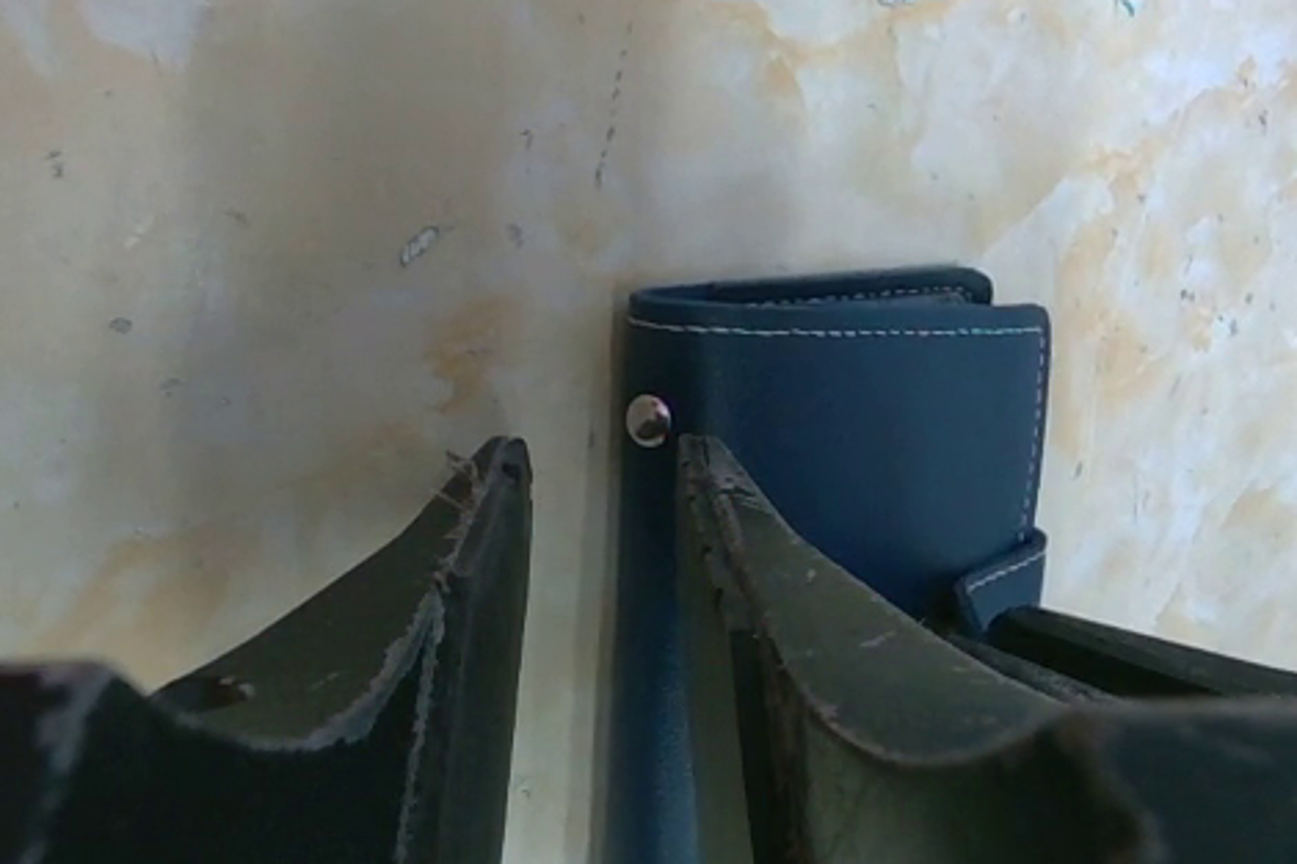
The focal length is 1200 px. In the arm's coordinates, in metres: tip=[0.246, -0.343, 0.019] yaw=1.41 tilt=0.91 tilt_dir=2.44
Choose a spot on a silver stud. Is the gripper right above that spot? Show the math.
Silver stud: at (649, 415)
Going straight down, the gripper lands at: (552, 450)
Error right in the image ≈ 0.011 m
Error up in the image ≈ 0.005 m
Image right, in the arm's axes = (cos(yaw), sin(yaw)) = (cos(1.41), sin(1.41)) = (0.160, 0.987)
Image up, in the arm's axes = (-sin(yaw), cos(yaw)) = (-0.987, 0.160)
Move = error right × image right + error up × image up = 0.011 × (0.160, 0.987) + 0.005 × (-0.987, 0.160) = (-0.003, 0.012) m
New position = tip + move = (0.246, -0.343) + (-0.003, 0.012) = (0.243, -0.331) m
Length of the move = √((-0.003)² + 0.012²) = 0.012 m
Lined up (within 0.02 m)? 0.012 < 0.02, so yes
